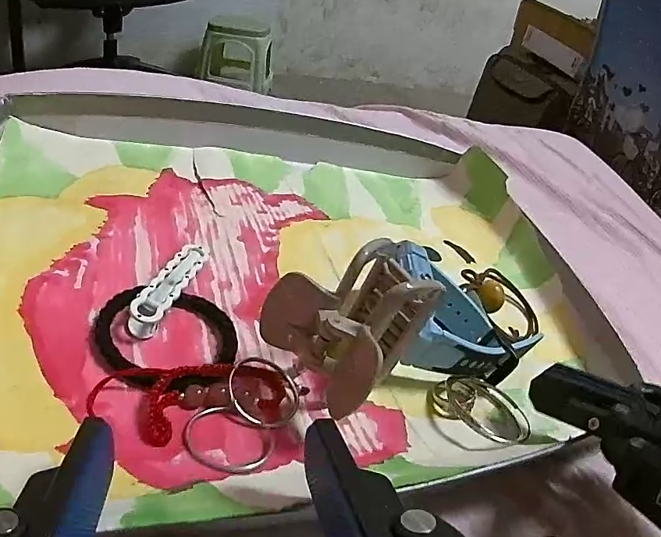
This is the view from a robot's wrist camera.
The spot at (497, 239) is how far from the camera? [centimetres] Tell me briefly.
Somewhere near 34 cm.

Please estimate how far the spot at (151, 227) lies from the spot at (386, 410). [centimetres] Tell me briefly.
It comes to 14 cm.

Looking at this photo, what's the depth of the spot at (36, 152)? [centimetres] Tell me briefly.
Close to 23 cm.

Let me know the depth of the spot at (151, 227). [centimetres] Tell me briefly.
It's about 23 cm away.

